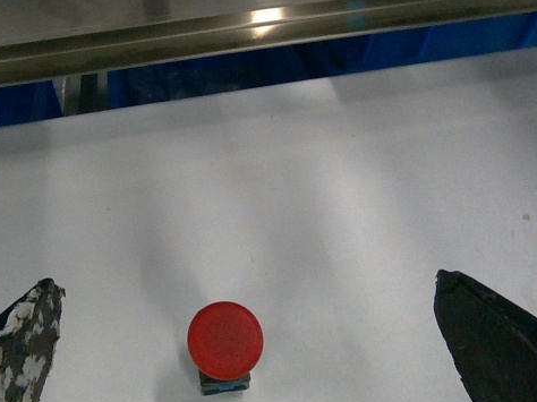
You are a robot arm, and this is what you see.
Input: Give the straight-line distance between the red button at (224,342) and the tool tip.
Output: 137 mm
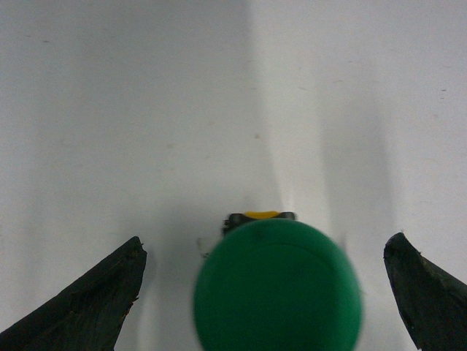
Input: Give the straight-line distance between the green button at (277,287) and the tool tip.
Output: 32 mm
